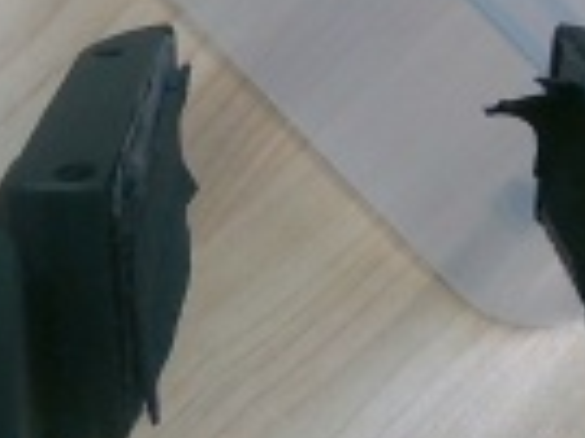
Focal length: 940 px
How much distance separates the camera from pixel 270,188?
approx. 21.2 cm
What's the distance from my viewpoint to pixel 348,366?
approx. 20.7 cm
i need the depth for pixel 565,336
approx. 22.0 cm
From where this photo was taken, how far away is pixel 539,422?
approx. 21.4 cm
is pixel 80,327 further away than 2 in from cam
yes
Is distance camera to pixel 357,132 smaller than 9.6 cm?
no
